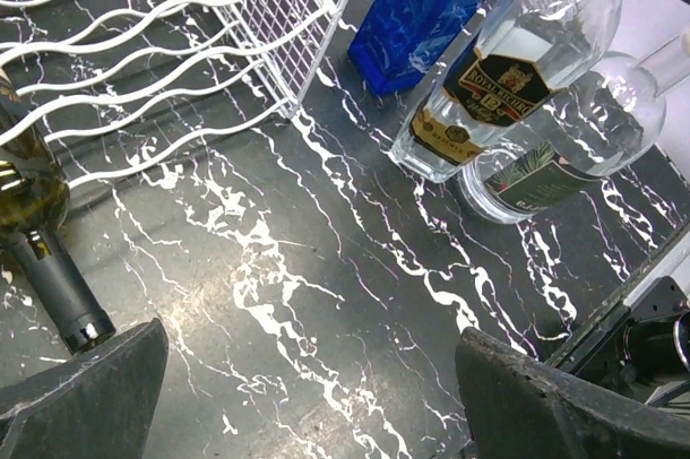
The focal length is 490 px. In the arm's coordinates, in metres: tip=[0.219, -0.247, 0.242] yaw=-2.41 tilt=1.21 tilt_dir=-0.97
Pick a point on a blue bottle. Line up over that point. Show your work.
Blue bottle: pixel (408, 31)
Spot straight below the gripper: (209, 389)
Offset right in the picture: about 0.134 m
Offset up in the picture: about 0.288 m
Picture right, in the arm's axes = (cos(yaw), sin(yaw)) = (cos(-2.41), sin(-2.41)) = (-0.744, -0.668)
Picture up, in the arm's axes = (-sin(yaw), cos(yaw)) = (0.668, -0.744)
Move = offset right * picture right + offset up * picture up = 0.134 * (-0.744, -0.668) + 0.288 * (0.668, -0.744) = (0.093, -0.304) m
Goal = tip + move = (0.219, -0.247) + (0.093, -0.304) = (0.312, -0.551) m
Distance to move = sqrt(0.093^2 + (-0.304)^2) = 0.318 m
Already lined up (within 0.02 m)? 0.318 >= 0.02, so no
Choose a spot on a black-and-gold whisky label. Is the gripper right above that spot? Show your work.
Black-and-gold whisky label: pixel (494, 84)
Spot straight below the gripper: (209, 389)
Offset right in the picture: about 0.165 m
Offset up in the picture: about 0.202 m
Picture right, in the arm's axes = (cos(yaw), sin(yaw)) = (cos(-2.41), sin(-2.41)) = (-0.744, -0.668)
Picture up, in the arm's axes = (-sin(yaw), cos(yaw)) = (0.668, -0.744)
Move = offset right * picture right + offset up * picture up = 0.165 * (-0.744, -0.668) + 0.202 * (0.668, -0.744) = (0.012, -0.261) m
Goal = tip + move = (0.219, -0.247) + (0.012, -0.261) = (0.231, -0.508) m
Distance to move = sqrt(0.012^2 + (-0.261)^2) = 0.261 m
Lined up (within 0.02 m)? 0.261 >= 0.02, so no
